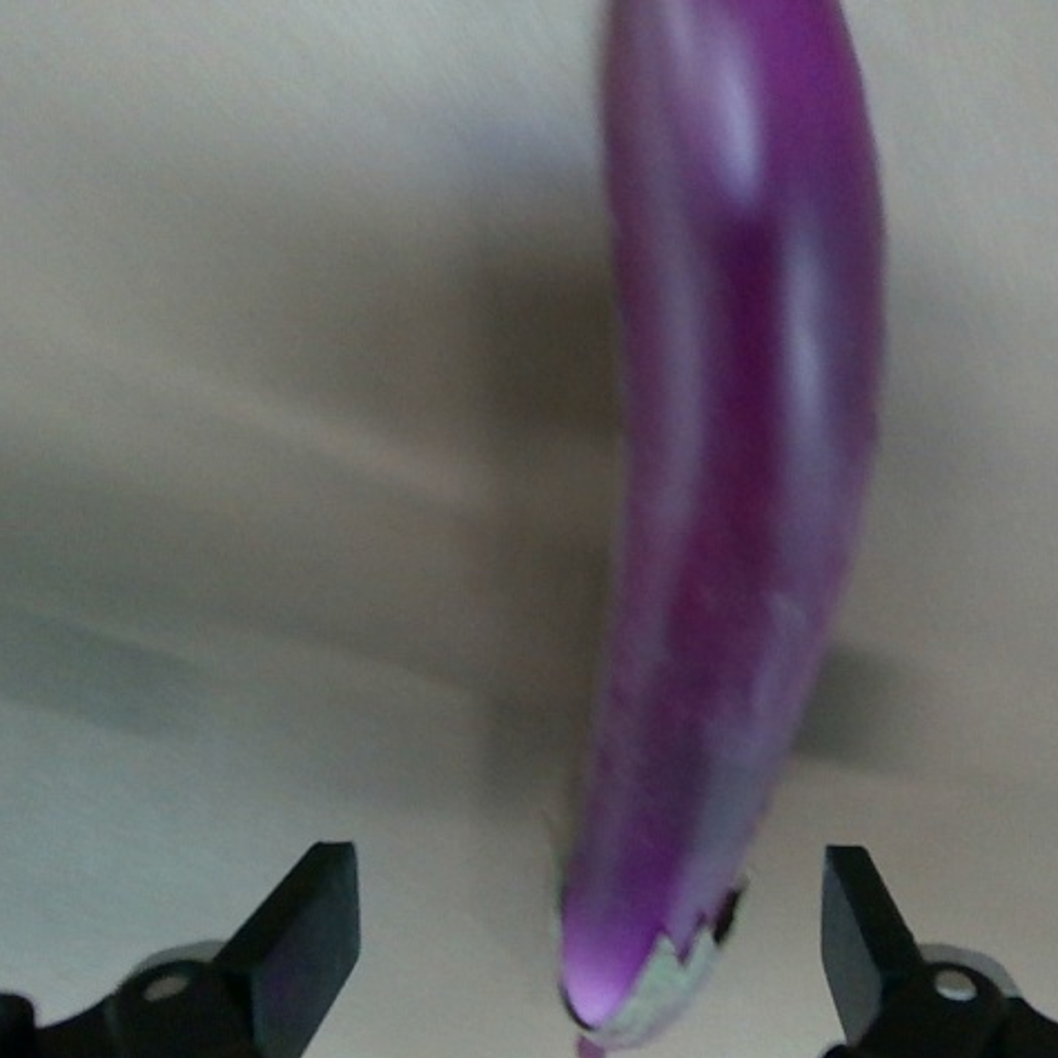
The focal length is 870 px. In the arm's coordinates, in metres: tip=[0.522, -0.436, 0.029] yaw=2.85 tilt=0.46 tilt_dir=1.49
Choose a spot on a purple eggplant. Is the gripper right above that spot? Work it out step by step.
Purple eggplant: pixel (740, 157)
Where the gripper would land: (588, 817)
Offset right in the picture ≈ 0.028 m
Offset up in the picture ≈ 0.123 m
Picture right, in the arm's axes = (cos(yaw), sin(yaw)) = (cos(2.85), sin(2.85)) = (-0.958, 0.287)
Picture up, in the arm's axes = (-sin(yaw), cos(yaw)) = (-0.287, -0.958)
Move = offset right * picture right + offset up * picture up = 0.028 * (-0.958, 0.287) + 0.123 * (-0.287, -0.958) = (-0.062, -0.110) m
Goal = tip + move = (0.522, -0.436) + (-0.062, -0.110) = (0.460, -0.546) m
Distance to move = sqrt((-0.062)^2 + (-0.110)^2) = 0.126 m
Lined up (within 0.02 m)? 0.126 >= 0.02, so no
